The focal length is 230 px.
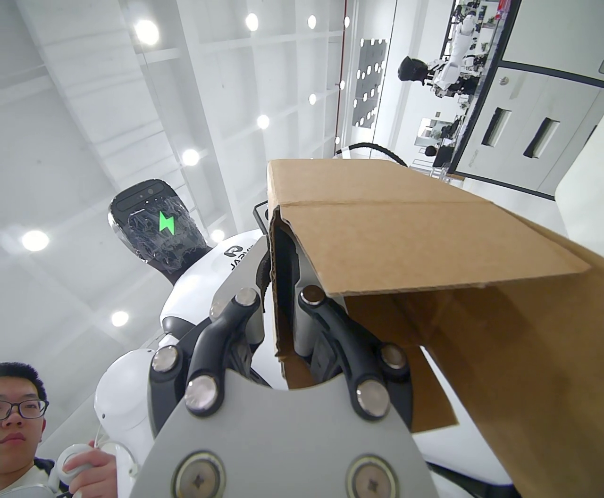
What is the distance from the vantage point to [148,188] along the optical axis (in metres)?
0.475

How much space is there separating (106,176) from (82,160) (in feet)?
0.997

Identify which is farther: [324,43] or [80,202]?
[324,43]

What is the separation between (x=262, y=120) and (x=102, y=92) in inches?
104.60

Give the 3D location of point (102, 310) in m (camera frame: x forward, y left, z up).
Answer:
(3.319, 2.836, -1.009)

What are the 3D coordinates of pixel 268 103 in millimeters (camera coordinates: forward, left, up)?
(4433, 457, 2798)

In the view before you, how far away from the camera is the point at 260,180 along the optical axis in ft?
16.717

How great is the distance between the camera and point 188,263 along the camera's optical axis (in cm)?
50.8

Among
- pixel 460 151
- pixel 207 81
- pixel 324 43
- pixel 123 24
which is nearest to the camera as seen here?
pixel 460 151

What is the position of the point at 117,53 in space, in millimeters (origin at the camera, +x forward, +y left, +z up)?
(2377, 1964, 2170)

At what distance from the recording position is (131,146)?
9.291ft

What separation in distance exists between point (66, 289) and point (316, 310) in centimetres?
410.2

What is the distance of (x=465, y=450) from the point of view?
269mm

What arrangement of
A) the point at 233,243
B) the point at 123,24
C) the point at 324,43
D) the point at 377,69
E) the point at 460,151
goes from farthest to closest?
the point at 377,69, the point at 324,43, the point at 123,24, the point at 460,151, the point at 233,243

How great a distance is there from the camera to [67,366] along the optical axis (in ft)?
10.241

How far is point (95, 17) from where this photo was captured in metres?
2.095

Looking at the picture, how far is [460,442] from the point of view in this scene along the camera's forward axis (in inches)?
10.78

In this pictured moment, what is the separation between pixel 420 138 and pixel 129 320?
8043 millimetres

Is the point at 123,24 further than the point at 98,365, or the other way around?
the point at 98,365

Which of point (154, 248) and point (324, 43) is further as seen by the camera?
point (324, 43)

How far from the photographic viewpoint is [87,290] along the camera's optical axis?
3.071 meters

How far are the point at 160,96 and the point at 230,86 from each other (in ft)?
3.709

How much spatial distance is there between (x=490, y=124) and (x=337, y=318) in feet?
2.960
